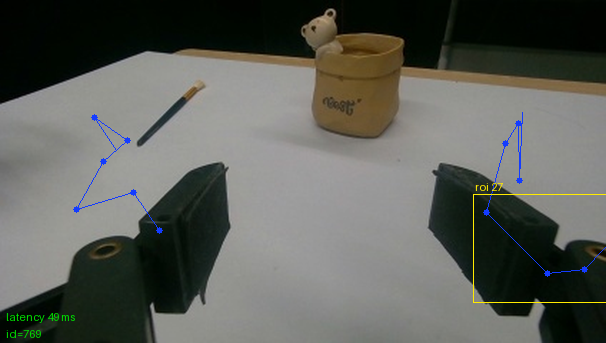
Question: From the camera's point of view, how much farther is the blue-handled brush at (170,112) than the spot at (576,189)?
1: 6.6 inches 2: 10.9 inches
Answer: 1

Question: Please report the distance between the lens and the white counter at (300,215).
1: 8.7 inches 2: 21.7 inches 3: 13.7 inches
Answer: 1

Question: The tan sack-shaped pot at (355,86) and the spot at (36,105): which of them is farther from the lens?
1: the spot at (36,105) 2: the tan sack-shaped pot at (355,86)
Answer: 1

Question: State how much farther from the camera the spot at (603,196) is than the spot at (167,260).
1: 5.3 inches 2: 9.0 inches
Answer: 1

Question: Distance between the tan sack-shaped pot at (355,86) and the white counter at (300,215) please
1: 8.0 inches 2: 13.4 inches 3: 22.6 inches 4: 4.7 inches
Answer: 4

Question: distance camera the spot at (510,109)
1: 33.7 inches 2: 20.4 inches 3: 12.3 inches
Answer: 3

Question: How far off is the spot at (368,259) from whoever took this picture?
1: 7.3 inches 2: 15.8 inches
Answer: 1

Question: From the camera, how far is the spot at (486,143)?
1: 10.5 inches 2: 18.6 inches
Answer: 1

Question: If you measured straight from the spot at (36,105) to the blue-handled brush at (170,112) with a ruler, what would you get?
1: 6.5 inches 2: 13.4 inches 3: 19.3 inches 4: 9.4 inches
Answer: 4

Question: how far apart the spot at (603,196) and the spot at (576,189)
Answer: 0.5 inches

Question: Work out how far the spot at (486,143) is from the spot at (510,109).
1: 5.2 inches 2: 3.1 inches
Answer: 2

